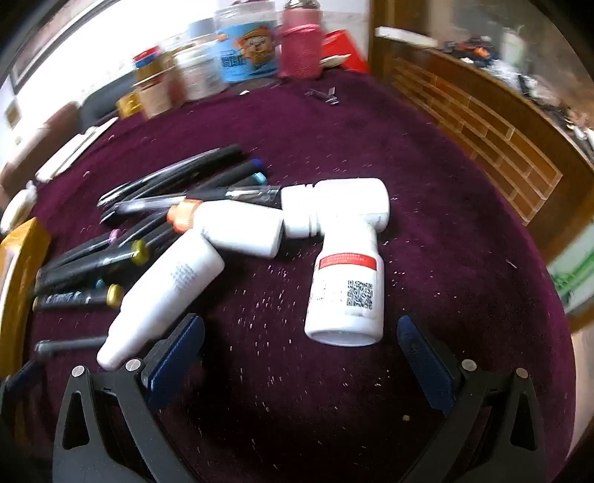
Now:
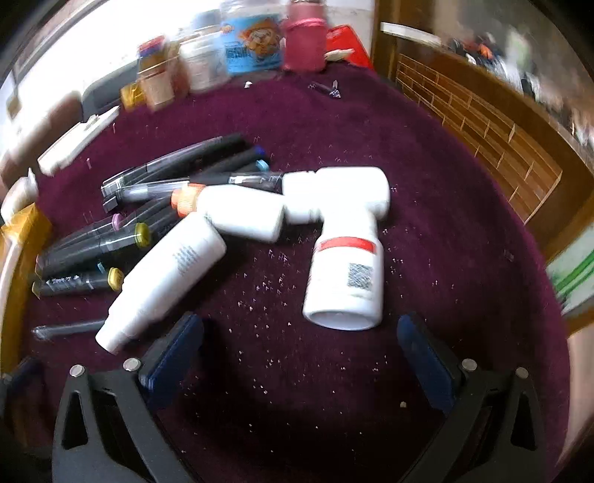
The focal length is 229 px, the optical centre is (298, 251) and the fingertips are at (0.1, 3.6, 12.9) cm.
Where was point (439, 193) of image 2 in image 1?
[438, 201]
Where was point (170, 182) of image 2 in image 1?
[168, 197]
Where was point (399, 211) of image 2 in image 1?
[399, 222]
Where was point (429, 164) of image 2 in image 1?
[429, 170]
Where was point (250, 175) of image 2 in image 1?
[247, 189]
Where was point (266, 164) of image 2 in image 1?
[264, 177]
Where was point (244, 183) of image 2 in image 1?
[241, 198]
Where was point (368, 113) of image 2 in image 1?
[366, 120]
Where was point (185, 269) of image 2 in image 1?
[183, 287]
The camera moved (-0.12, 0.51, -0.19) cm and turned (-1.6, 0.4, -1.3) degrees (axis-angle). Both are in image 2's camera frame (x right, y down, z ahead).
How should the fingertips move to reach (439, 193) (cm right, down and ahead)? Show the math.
Match in image 1: (438, 201)
Lens distortion: too large to triangulate
Estimated depth ≈ 14.4 cm
Right of the camera ≈ 10.5 cm
Down from the camera ≈ -4.4 cm
From the fingertips = (right, down, depth) - fingertips = (10.5, -4.4, 14.4) - (0.1, 3.6, 12.9) = (10.4, -8.0, 1.5) cm
If I closed now, would that point be between the fingertips? no
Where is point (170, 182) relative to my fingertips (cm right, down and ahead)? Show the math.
Match in image 1: (168, 197)
Lens distortion: too large to triangulate
Estimated depth ≈ 14.6 cm
Right of the camera ≈ -9.5 cm
Down from the camera ≈ -5.2 cm
From the fingertips = (right, down, depth) - fingertips = (-9.5, -5.2, 14.6) - (0.1, 3.6, 12.9) = (-9.6, -8.8, 1.7) cm
If I closed now, would that point be between the fingertips? no
